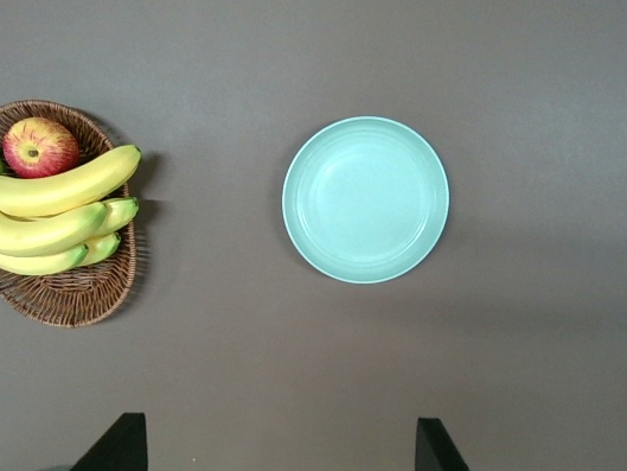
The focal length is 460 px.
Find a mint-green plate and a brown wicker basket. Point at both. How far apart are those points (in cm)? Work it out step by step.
Mint-green plate: at (366, 190), depth ~ 57.0 cm
Brown wicker basket: at (78, 297), depth ~ 61.0 cm
Offset in the image plane ~ 40.2 cm
Depth offset = 61.0 - 57.0 = 4.0 cm
Total distance = sqrt(offset in the image plane**2 + depth offset**2) = sqrt(40.2**2 + 4.0**2) = 40.4 cm
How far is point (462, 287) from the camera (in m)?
0.600
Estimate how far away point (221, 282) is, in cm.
60.9
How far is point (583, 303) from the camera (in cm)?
59.9
